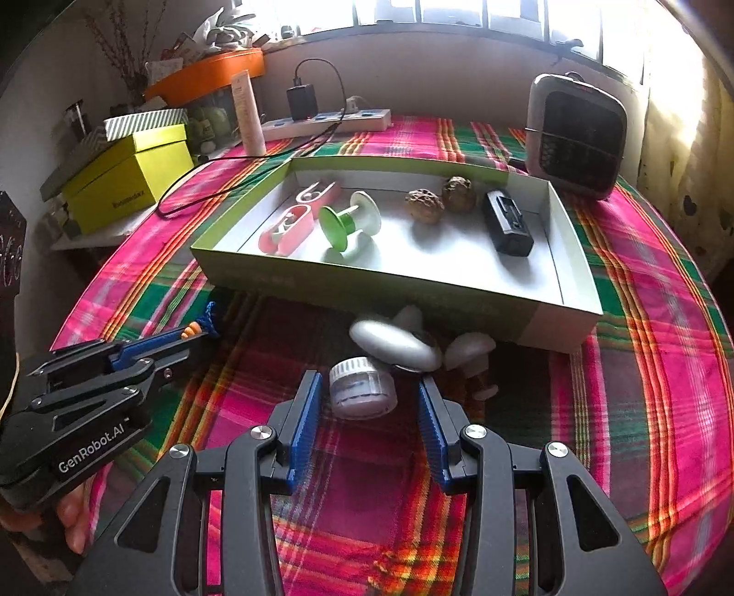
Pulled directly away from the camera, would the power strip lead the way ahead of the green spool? Yes.
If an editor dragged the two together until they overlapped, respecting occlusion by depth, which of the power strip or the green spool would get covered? The power strip.
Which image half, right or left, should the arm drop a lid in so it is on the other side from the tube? Right.
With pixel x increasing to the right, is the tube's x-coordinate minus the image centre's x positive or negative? Negative.
